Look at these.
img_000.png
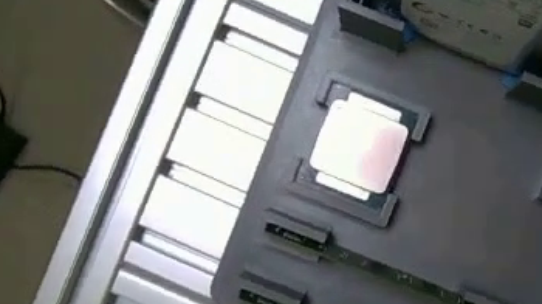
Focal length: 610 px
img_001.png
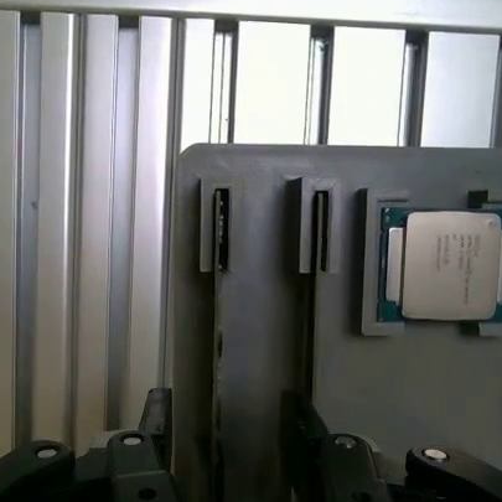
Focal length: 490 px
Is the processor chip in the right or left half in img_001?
right
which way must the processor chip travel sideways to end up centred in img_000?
left
